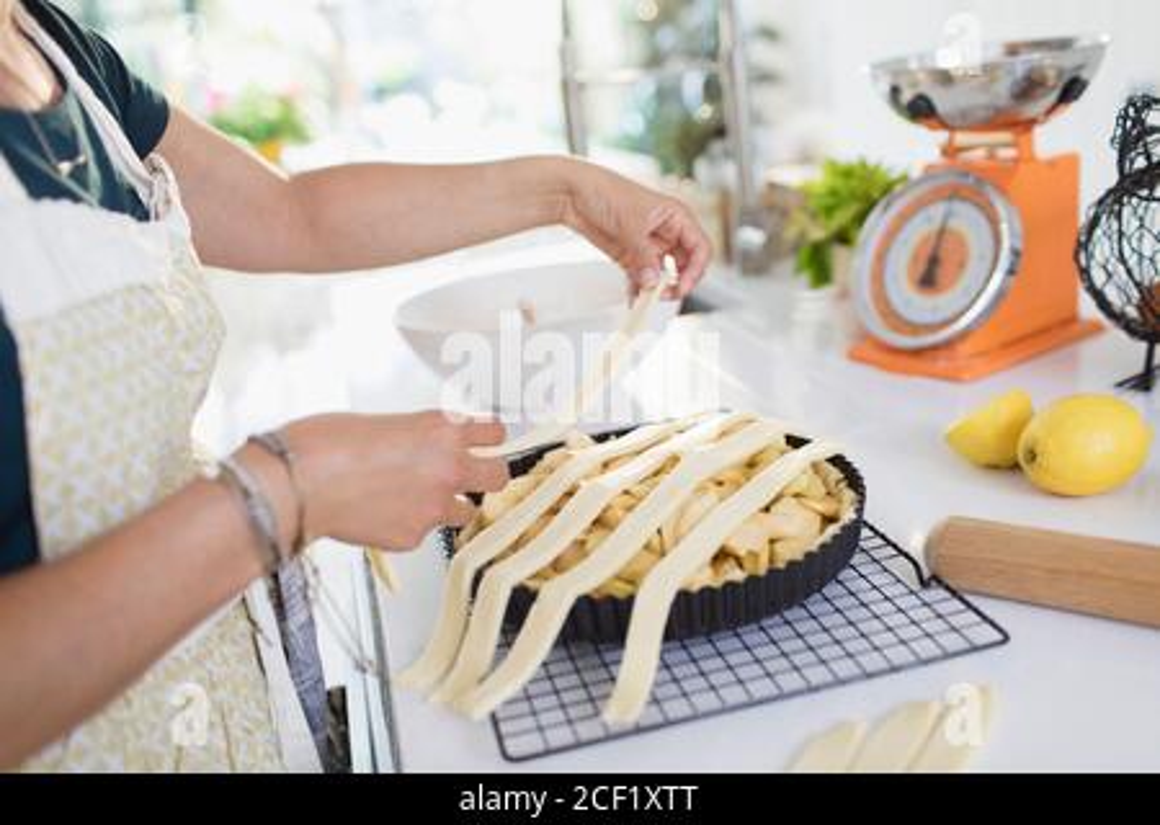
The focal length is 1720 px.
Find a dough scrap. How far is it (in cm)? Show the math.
Location: (607, 563)
Edges: (462, 710), (759, 421)
Apparent span = √((759 − 462)² + (710 − 421)²) = 414 px
Real span ≈ 25.1 cm
Distance from the camera = focal length × real span ÷ apparent span = 1720 × 25.1 ÷ 414 = 104.3 cm
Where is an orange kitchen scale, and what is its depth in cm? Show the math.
Location: (978, 217)
Edges: (939, 377), (1016, 42)
Apparent span = √((1016 − 939)² + (377 − 42)²) = 344 px
Real span ≈ 29.0 cm
Distance from the camera = focal length × real span ÷ apparent span = 1720 × 29.0 ÷ 344 = 145.0 cm
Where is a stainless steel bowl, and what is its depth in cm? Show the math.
Location: (991, 83)
Edges: (885, 96), (1096, 70)
Apparent span = √((1096 − 885)² + (96 − 70)²) = 213 px
Real span ≈ 17.4 cm
Distance from the camera = focal length × real span ÷ apparent span = 1720 × 17.4 ÷ 213 = 140.5 cm
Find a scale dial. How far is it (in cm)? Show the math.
Location: (937, 259)
Edges: (875, 336), (993, 186)
Apparent span = √((993 − 875)² + (336 − 186)²) = 191 px
Real span ≈ 16.2 cm
Distance from the camera = focal length × real span ÷ apparent span = 1720 × 16.2 ÷ 191 = 145.9 cm
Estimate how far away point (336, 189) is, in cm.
135.5
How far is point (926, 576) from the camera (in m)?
1.134
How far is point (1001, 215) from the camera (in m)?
1.414
